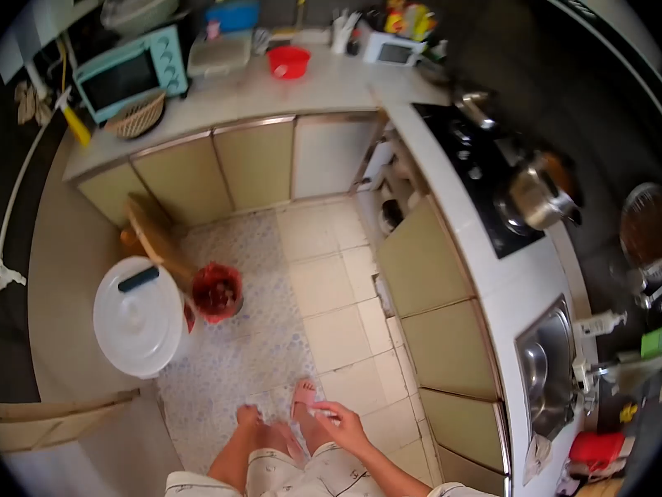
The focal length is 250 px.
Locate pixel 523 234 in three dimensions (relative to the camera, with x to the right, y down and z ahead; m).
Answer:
(0.731, -0.053, 0.759)

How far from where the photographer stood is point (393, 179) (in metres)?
1.243

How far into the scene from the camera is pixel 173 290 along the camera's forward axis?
757 mm

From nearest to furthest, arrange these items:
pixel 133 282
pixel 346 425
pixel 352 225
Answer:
pixel 346 425 < pixel 133 282 < pixel 352 225

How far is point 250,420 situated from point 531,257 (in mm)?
1046

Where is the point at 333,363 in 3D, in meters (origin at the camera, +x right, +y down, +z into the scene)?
(0.013, 0.600, 1.232)

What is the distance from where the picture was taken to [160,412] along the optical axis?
0.918 m

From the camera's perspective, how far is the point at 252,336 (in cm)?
117.5

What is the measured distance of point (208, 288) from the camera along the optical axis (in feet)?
3.537

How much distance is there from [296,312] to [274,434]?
0.682m

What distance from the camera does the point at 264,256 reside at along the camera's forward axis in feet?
4.452

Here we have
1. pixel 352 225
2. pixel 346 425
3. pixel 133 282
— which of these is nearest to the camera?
pixel 346 425

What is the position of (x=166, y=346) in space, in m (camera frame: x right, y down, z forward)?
(-0.570, 0.340, 0.695)

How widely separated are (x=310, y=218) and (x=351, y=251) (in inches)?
11.86

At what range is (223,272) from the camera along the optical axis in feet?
3.354

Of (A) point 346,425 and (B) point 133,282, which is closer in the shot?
(A) point 346,425

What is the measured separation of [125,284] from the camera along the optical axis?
2.381ft

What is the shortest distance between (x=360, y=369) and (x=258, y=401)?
0.559 meters

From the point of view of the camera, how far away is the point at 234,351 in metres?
1.129

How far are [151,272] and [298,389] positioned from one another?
0.868 metres

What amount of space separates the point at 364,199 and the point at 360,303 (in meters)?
0.624

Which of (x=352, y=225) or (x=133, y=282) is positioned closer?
(x=133, y=282)
